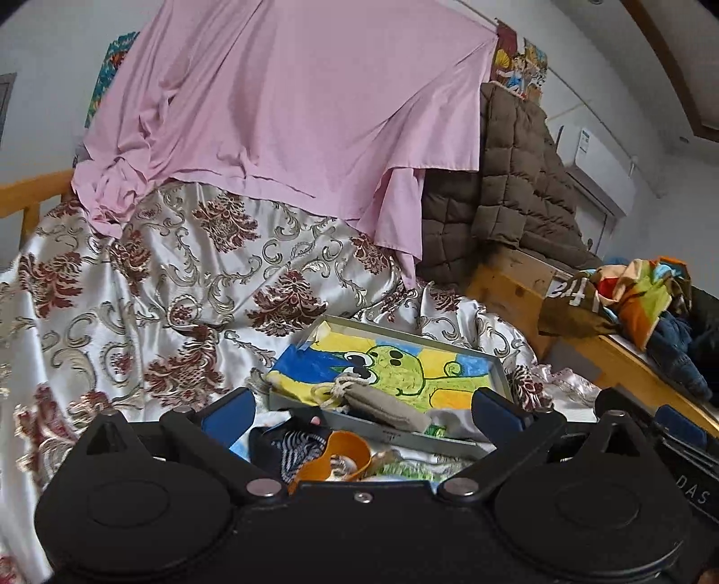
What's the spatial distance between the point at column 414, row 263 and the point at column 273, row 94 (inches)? ~26.9 inches
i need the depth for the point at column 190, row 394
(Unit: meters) ~0.353 meters
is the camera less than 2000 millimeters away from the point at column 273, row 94 yes
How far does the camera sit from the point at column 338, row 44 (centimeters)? ~87.5 centimeters
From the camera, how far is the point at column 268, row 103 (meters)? ~0.861 meters
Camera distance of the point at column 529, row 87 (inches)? ~47.0 inches
